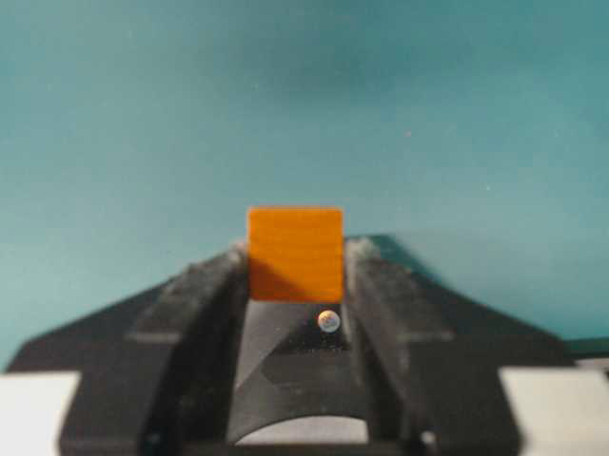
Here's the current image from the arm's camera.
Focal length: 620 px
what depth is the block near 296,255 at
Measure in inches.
6in, roughly.

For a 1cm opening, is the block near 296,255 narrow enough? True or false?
False.

